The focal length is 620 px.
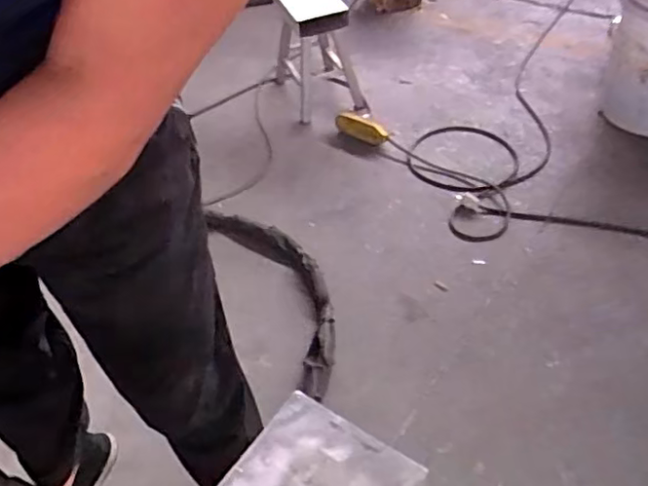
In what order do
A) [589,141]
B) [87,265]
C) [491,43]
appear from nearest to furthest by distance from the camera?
[87,265] < [589,141] < [491,43]

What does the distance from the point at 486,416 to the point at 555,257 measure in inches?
15.81

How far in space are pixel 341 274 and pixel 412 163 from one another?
38.2 centimetres

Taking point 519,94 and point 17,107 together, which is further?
point 519,94

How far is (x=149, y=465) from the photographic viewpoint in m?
1.144

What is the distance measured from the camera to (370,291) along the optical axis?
140.7cm

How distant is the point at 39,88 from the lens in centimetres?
33.2

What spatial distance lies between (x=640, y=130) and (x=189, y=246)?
133.9 cm

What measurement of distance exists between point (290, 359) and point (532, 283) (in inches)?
20.81

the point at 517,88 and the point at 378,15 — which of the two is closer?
the point at 517,88

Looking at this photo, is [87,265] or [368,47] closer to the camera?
[87,265]

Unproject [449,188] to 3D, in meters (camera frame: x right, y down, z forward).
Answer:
(0.310, -0.134, 1.548)

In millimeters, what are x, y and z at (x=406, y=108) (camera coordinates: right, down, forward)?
(237, -385, 1800)

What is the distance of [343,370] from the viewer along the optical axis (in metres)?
1.310

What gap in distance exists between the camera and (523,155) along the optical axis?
5.206 feet

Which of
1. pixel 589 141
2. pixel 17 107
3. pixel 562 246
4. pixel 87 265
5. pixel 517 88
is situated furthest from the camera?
pixel 517 88

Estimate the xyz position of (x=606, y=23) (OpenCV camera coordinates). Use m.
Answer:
(0.838, -0.650, 1.876)

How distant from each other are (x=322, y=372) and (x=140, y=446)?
36.7 centimetres

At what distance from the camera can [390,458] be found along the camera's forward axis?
45.0cm

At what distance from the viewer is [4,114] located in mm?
335

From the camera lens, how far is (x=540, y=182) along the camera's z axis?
1498 mm

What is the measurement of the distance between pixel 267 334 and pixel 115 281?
0.793m

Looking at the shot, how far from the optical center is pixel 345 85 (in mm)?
1795
